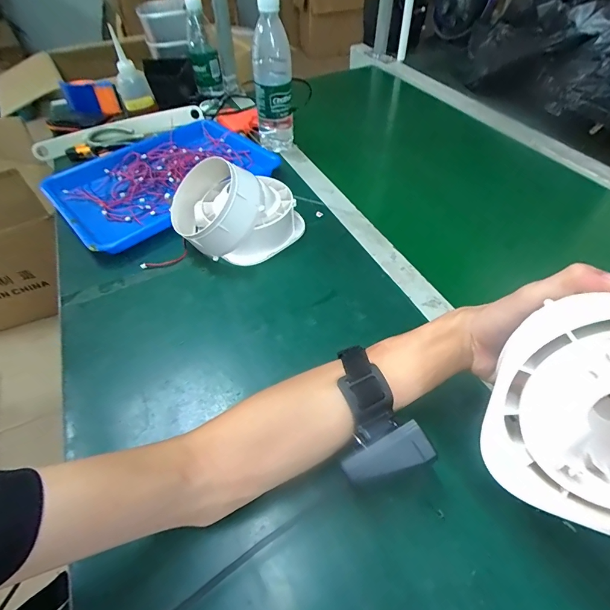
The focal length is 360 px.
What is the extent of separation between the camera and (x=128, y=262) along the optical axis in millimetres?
503

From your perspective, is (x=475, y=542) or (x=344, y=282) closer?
(x=475, y=542)

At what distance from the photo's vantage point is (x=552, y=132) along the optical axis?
67.9 centimetres

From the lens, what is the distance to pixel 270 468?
27.1cm

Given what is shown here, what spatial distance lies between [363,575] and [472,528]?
0.095m

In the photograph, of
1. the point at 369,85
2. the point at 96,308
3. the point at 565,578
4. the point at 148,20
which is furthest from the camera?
the point at 369,85

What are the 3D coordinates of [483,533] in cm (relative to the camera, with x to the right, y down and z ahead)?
(14.3, 18.3, 28.7)

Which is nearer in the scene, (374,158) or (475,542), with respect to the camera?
(475,542)

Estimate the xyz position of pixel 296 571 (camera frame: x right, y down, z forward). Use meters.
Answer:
(-0.007, 0.204, 0.275)

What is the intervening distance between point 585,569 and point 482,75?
877 millimetres

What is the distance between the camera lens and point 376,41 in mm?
976

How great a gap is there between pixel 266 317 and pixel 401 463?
229 millimetres

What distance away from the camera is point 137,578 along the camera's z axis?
27.5 centimetres

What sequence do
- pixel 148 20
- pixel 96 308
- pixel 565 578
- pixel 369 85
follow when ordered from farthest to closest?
1. pixel 369 85
2. pixel 148 20
3. pixel 96 308
4. pixel 565 578

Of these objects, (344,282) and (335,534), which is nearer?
(335,534)

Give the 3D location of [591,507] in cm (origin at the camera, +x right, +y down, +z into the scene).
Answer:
(17.1, 12.1, 21.4)

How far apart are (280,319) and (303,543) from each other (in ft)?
0.752

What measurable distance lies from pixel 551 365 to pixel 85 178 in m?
0.726

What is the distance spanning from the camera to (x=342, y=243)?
0.514m

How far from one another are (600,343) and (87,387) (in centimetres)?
43.4

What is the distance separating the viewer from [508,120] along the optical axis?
2.357ft

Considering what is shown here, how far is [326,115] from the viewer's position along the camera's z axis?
1.089m

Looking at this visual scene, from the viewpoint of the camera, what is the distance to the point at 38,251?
120.0 centimetres
